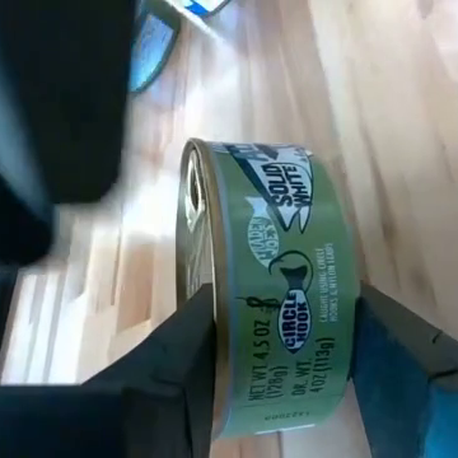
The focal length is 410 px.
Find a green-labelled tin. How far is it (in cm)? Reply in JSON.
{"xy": [274, 286], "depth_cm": 8.6}
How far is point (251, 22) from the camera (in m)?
0.23
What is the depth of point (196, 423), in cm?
7.1
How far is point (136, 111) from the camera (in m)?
0.31
